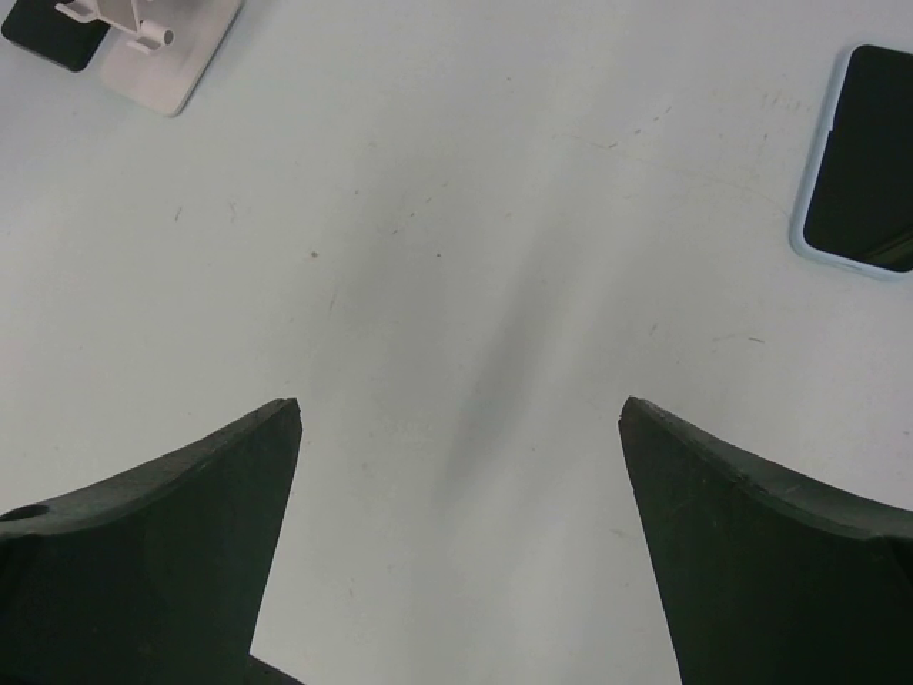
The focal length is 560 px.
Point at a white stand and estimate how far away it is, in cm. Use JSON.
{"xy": [157, 63], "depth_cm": 40.4}
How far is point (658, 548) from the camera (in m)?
0.122
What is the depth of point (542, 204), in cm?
37.0
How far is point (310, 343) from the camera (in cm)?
36.9
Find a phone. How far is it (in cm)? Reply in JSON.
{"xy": [853, 207], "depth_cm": 34.4}
